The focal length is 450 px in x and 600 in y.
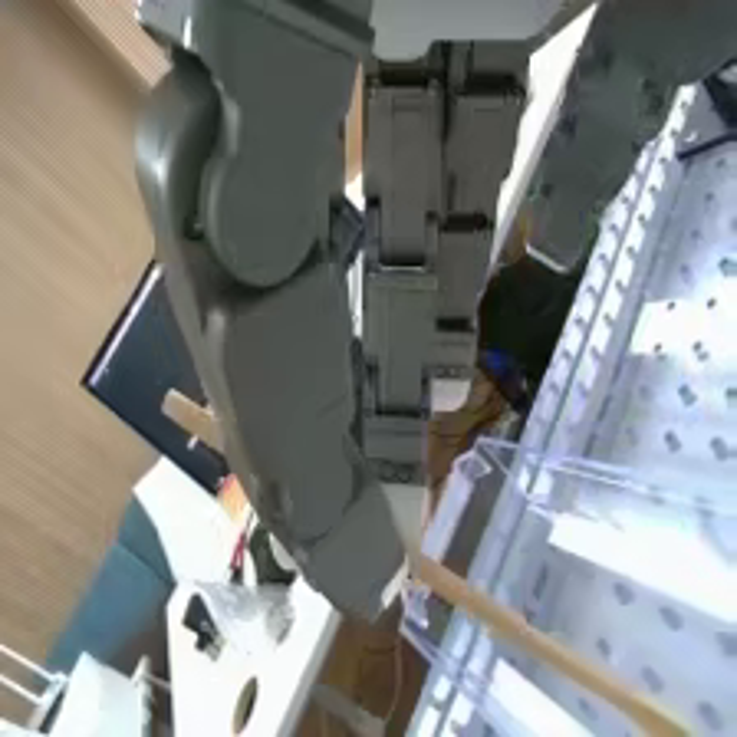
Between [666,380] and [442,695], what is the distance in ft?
0.697

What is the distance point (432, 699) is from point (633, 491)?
0.167m

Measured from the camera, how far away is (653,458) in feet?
0.854

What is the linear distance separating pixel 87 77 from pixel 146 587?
1.943 m

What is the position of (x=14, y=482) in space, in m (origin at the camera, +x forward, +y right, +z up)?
(2.133, -1.710, -0.414)

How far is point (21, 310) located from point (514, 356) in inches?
90.52

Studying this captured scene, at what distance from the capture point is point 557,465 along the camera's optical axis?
28.6cm

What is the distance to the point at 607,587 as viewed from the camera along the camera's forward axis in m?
0.254

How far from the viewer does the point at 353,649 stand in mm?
1689

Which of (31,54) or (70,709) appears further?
(31,54)

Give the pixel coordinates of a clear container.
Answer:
(623,478)

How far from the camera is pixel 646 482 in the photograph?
251 millimetres

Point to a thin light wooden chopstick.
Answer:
[554,646]

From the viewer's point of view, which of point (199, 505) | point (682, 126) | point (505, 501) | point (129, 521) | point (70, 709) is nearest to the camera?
point (505, 501)

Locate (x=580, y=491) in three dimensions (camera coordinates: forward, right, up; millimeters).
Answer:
(282, 131, -59)

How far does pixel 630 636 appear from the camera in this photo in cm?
23.6

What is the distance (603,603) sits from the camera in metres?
0.254

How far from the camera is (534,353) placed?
3.184 ft

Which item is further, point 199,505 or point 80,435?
point 80,435
